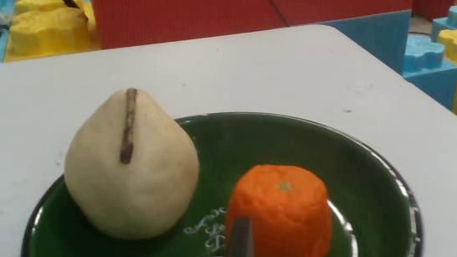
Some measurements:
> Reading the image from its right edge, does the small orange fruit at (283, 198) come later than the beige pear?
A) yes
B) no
B
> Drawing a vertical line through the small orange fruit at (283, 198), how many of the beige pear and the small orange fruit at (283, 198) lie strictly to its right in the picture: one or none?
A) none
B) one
A
